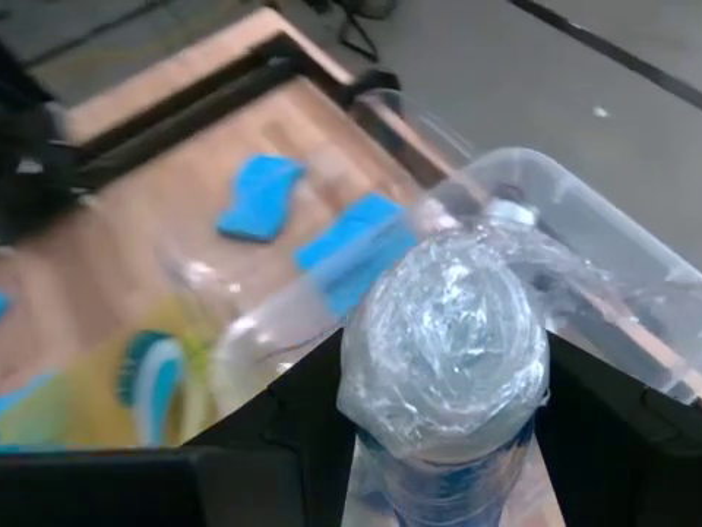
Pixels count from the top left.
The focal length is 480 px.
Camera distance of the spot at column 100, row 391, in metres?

approximately 0.424 m

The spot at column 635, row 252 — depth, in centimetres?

approximately 26.4 cm

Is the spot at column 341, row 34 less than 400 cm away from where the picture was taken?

yes

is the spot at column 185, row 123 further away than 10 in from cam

yes

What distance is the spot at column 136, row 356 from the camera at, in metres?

approximately 0.413 m

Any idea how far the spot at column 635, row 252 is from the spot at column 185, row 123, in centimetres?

approximately 56.6 cm

